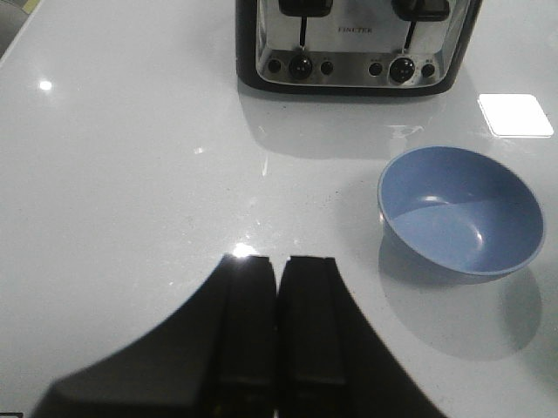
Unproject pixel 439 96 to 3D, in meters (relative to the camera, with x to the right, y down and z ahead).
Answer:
(0.201, -0.117, 0.540)

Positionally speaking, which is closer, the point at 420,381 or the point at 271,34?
the point at 420,381

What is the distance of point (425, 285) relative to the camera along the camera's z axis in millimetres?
374

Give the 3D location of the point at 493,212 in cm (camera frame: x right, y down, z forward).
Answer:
(19.7, 2.1, 39.8)

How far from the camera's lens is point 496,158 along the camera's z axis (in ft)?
1.558

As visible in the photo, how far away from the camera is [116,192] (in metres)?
0.431

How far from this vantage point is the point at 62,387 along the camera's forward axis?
0.199 feet

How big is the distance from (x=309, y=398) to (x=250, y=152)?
40.8 cm

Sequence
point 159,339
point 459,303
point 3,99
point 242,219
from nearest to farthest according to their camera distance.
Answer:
point 159,339 < point 459,303 < point 242,219 < point 3,99

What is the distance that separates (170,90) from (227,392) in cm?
50.7

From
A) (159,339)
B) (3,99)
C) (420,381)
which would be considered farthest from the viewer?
(3,99)

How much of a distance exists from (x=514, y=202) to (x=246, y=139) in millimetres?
274

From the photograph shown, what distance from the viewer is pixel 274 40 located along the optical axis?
47.2cm

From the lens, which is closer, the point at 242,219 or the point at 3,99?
the point at 242,219

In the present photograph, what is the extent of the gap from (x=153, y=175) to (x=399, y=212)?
253mm

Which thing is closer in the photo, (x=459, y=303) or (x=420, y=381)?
(x=420, y=381)

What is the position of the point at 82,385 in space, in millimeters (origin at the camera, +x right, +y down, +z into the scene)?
(-28, 28, 61)

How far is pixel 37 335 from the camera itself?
338 millimetres

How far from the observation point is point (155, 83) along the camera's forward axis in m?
0.544

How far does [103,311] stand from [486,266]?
0.324 metres

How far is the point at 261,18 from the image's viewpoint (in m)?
0.452

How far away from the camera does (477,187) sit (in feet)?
1.338

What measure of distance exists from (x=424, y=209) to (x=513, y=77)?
28.0 centimetres
